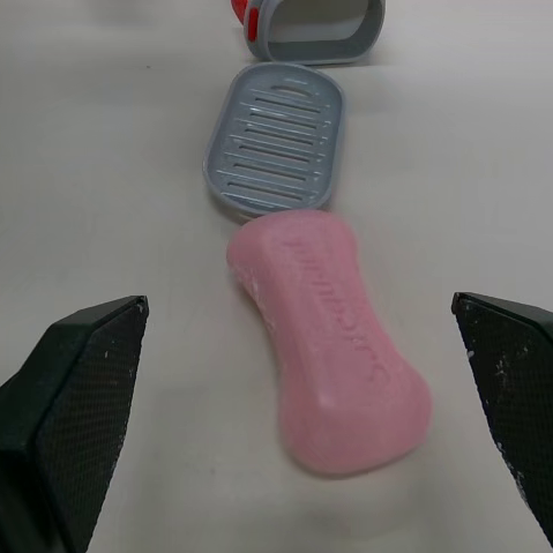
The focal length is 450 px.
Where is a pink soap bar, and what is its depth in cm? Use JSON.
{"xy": [356, 404], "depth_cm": 12.8}
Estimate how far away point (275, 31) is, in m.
0.232
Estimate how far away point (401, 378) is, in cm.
13.4
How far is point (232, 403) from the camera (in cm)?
14.6
